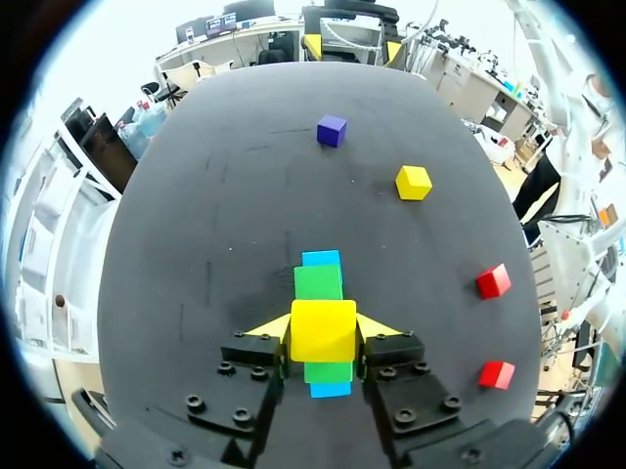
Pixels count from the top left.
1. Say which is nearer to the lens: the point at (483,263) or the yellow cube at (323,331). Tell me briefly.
The yellow cube at (323,331), it seems.
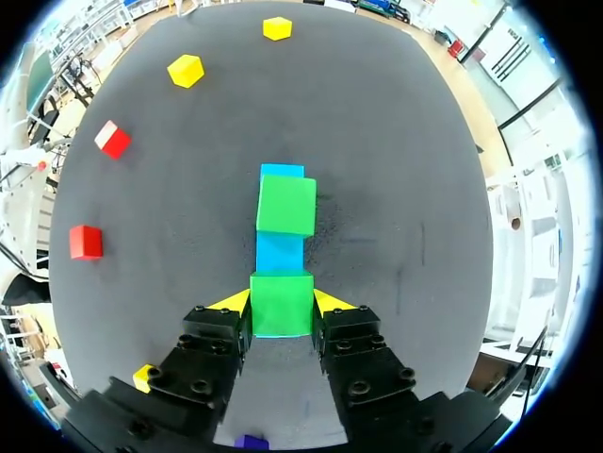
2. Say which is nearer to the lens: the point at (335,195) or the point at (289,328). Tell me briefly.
The point at (289,328), it seems.
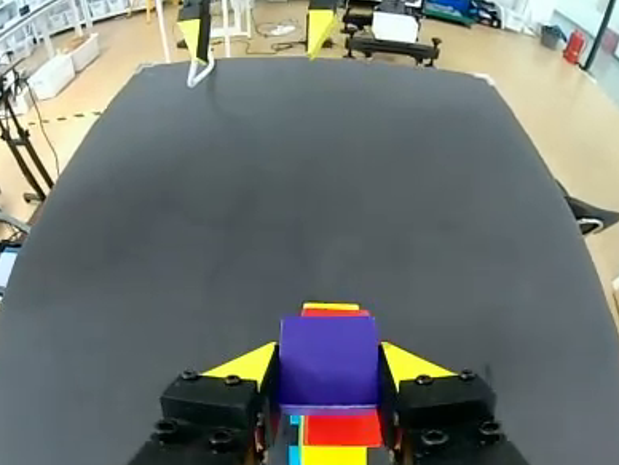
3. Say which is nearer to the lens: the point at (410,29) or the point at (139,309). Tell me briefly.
The point at (139,309), it seems.
